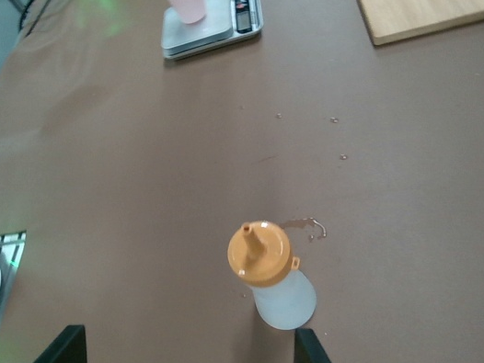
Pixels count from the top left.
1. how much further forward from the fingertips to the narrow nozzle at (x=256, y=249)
12.5 cm forward.
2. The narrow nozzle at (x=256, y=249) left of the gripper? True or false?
false
